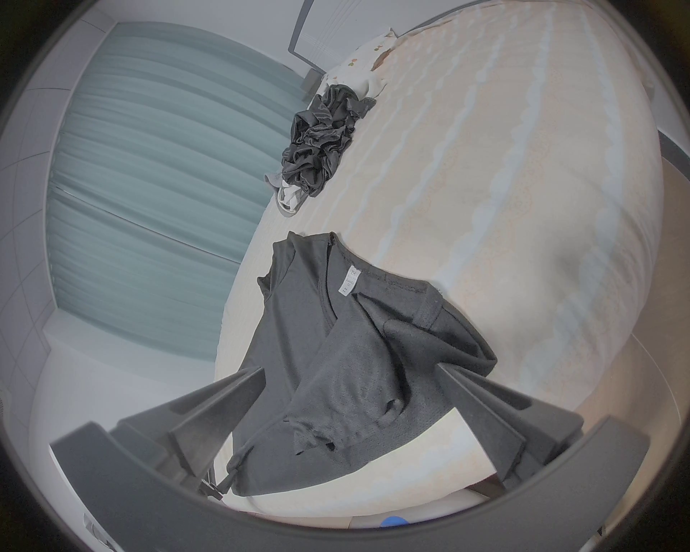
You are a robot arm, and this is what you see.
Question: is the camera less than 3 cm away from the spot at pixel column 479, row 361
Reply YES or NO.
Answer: NO

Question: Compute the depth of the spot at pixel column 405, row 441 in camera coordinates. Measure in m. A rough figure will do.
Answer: 0.09

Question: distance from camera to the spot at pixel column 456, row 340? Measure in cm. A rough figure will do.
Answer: 10

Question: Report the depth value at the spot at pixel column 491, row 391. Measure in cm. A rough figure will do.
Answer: 5

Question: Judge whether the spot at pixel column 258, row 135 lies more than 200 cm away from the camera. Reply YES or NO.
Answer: NO

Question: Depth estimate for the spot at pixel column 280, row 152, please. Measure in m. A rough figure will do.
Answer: 1.31

